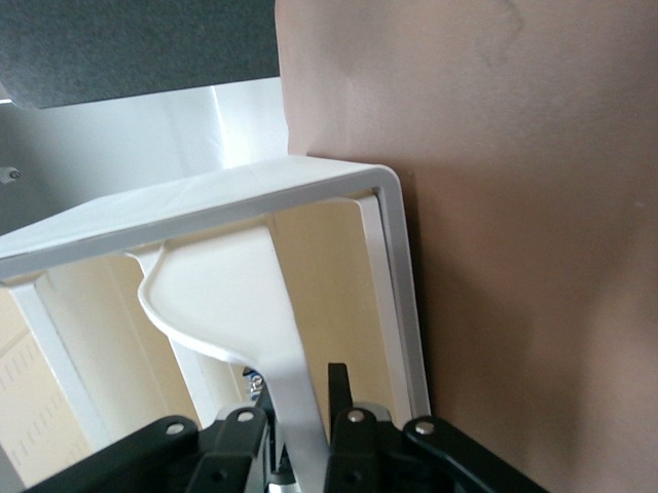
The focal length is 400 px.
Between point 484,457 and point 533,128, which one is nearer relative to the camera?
point 484,457

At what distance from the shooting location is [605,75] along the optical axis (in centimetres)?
11.3

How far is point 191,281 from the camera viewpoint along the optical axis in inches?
6.76

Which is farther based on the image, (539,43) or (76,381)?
(76,381)

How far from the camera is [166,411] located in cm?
37.0

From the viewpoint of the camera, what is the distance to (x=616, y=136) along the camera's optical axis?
0.372ft

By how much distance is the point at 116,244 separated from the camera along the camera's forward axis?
0.21 m

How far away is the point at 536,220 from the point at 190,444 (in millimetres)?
141

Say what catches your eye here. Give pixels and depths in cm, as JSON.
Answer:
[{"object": "thin white drawer wall", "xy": [283, 349], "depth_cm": 12.3}]

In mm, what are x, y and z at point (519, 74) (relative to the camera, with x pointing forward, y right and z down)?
(144, 68, -64)

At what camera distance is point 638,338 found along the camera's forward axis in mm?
120

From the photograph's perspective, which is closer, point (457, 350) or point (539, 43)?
point (539, 43)

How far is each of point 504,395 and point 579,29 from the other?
16.3cm

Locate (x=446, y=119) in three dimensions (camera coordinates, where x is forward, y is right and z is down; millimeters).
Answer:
(197, 57, -65)

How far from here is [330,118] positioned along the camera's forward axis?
15.89 inches

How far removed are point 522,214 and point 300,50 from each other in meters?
0.39

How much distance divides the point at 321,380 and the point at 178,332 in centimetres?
22.2

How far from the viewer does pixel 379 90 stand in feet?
0.89
